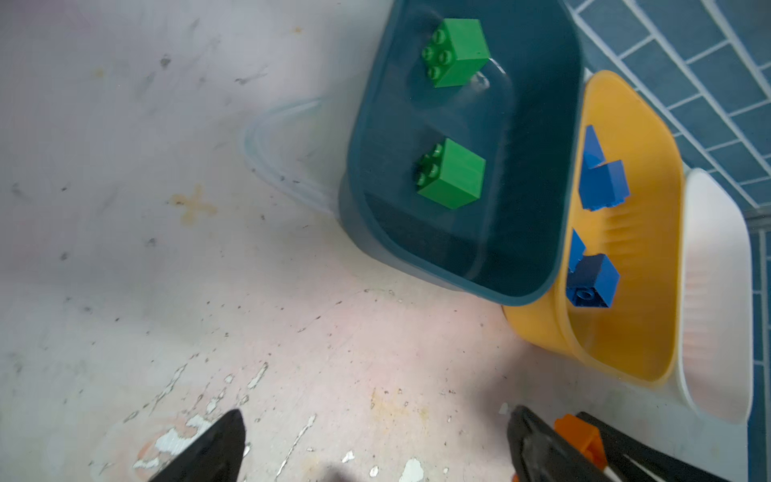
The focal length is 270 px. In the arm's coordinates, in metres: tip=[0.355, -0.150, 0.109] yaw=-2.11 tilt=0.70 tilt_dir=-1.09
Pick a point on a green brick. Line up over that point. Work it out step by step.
Green brick: pixel (456, 54)
Going straight down, the gripper lands at: (313, 358)
Error right in the image ≈ 0.097 m
Error up in the image ≈ 0.214 m
Image right, in the arm's axes = (cos(yaw), sin(yaw)) = (cos(-2.11), sin(-2.11)) = (-0.513, -0.858)
Image up, in the arm's axes = (-sin(yaw), cos(yaw)) = (0.858, -0.513)
Move = error right * image right + error up * image up = 0.097 * (-0.513, -0.858) + 0.214 * (0.858, -0.513) = (0.134, -0.193) m
Goal = tip + move = (0.355, -0.150) + (0.134, -0.193) = (0.489, -0.343) m
Length of the move = sqrt(0.134^2 + (-0.193)^2) = 0.235 m
Lined up already (within 0.02 m)? 0.235 >= 0.02, so no
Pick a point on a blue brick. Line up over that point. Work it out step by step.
Blue brick: pixel (592, 282)
Going straight down, the gripper lands at: (313, 358)
Error right in the image ≈ 0.252 m
Error up in the image ≈ 0.050 m
Image right, in the arm's axes = (cos(yaw), sin(yaw)) = (cos(-2.11), sin(-2.11)) = (-0.513, -0.858)
Image up, in the arm's axes = (-sin(yaw), cos(yaw)) = (0.858, -0.513)
Move = error right * image right + error up * image up = 0.252 * (-0.513, -0.858) + 0.050 * (0.858, -0.513) = (-0.086, -0.242) m
Goal = tip + move = (0.355, -0.150) + (-0.086, -0.242) = (0.269, -0.392) m
Length of the move = sqrt((-0.086)^2 + (-0.242)^2) = 0.257 m
Lined up already (within 0.02 m)? 0.257 >= 0.02, so no
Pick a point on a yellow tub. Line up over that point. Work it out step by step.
Yellow tub: pixel (622, 338)
Going straight down, the gripper lands at: (313, 358)
Error right in the image ≈ 0.297 m
Error up in the image ≈ -0.002 m
Image right, in the arm's axes = (cos(yaw), sin(yaw)) = (cos(-2.11), sin(-2.11)) = (-0.513, -0.858)
Image up, in the arm's axes = (-sin(yaw), cos(yaw)) = (0.858, -0.513)
Move = error right * image right + error up * image up = 0.297 * (-0.513, -0.858) + (-0.002) * (0.858, -0.513) = (-0.154, -0.254) m
Goal = tip + move = (0.355, -0.150) + (-0.154, -0.254) = (0.201, -0.404) m
Length of the move = sqrt((-0.154)^2 + (-0.254)^2) = 0.297 m
Lined up already (within 0.02 m)? 0.297 >= 0.02, so no
